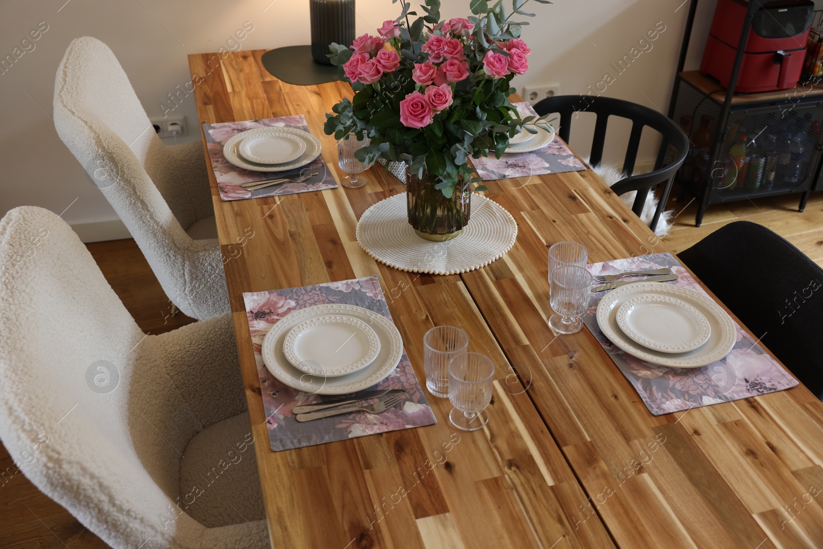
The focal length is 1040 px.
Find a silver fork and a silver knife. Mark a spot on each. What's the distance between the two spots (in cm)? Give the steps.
Silver fork: at (355, 408), depth ≈ 192.2 cm
Silver knife: at (344, 401), depth ≈ 193.8 cm
Offset in the image plane ≈ 2.4 cm
Depth offset = 193.8 - 192.2 = 1.6 cm
Total distance = √(offset in the image plane² + depth offset²) = √(2.4² + 1.6²) = 2.9 cm
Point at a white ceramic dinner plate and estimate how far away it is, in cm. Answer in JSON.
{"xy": [340, 382], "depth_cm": 196.5}
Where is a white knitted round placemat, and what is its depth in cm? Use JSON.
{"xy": [436, 255], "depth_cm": 232.2}
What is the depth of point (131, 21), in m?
3.358
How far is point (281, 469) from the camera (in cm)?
181.9
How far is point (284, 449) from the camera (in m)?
1.849
